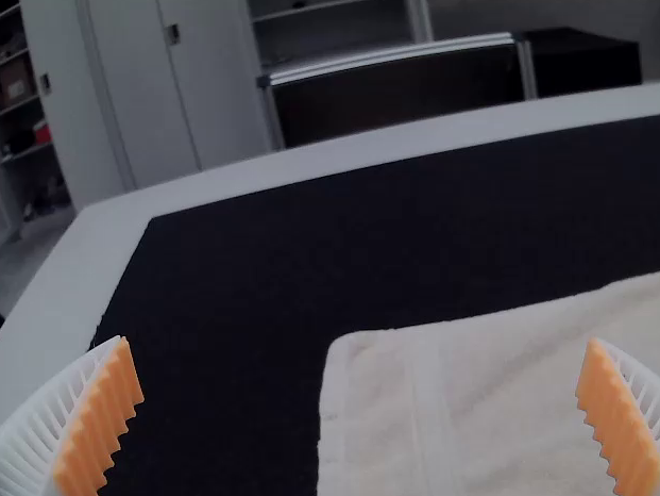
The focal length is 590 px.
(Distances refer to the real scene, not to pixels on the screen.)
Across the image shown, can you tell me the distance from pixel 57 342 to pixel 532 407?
1.710 ft

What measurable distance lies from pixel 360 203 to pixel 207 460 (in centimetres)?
43.6

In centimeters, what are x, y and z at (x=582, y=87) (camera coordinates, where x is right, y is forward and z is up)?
(140.7, 291.6, 91.0)

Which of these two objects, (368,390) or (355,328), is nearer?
(368,390)

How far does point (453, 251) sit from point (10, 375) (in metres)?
0.520

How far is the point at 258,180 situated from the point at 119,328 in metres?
0.443

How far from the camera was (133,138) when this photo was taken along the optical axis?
3485mm

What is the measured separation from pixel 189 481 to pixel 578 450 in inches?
10.17

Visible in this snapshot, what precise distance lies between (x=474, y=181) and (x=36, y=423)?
69.7 centimetres

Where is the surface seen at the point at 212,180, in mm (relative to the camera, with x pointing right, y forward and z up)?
(-214, 1034, 122)

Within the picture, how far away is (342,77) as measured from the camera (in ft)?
5.196

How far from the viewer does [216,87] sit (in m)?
3.376

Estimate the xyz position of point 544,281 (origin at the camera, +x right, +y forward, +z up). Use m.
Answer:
(0.191, 0.493, -0.029)

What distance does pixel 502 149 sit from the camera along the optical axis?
32.61 inches

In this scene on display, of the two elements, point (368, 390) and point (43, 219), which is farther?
point (43, 219)

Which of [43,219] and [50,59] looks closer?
[50,59]

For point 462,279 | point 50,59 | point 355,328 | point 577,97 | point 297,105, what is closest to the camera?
point 355,328

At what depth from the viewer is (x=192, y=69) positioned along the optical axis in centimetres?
331.1

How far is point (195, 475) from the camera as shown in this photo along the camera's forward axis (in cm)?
36.9

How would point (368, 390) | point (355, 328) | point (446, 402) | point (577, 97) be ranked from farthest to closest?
point (577, 97)
point (355, 328)
point (368, 390)
point (446, 402)

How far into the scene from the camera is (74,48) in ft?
10.116

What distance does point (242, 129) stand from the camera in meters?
3.502

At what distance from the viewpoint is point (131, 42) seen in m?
3.200
